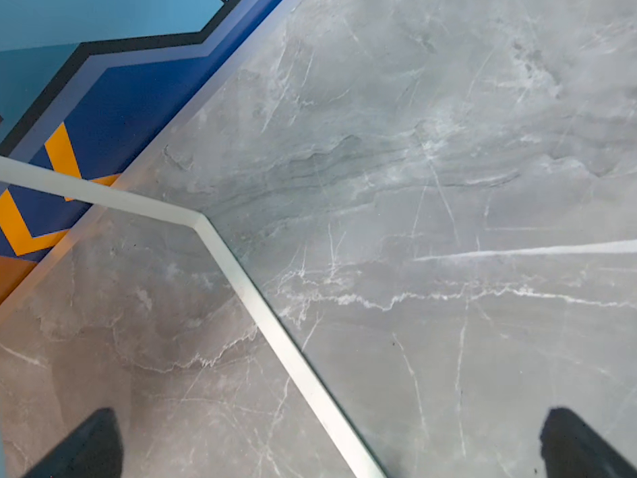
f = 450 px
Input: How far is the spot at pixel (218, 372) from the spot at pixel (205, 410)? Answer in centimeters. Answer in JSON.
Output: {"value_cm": 2.2}
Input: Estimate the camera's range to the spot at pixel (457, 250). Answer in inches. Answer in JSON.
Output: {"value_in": 8.7}
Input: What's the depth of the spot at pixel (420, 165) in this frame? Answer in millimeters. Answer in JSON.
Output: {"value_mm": 238}
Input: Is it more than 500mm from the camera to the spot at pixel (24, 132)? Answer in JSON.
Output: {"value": false}
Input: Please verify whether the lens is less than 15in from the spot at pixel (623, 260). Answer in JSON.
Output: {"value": true}
